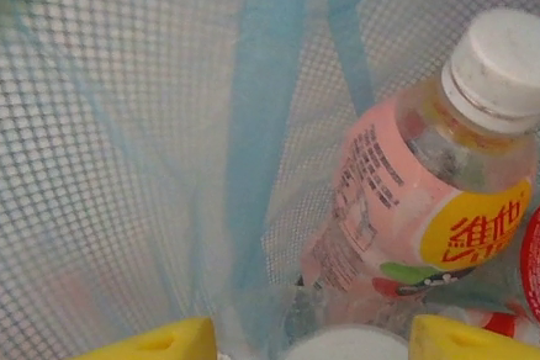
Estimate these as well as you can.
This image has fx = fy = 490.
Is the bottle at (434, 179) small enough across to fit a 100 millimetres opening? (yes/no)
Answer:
Yes
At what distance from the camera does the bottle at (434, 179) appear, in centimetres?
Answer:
14.8 centimetres
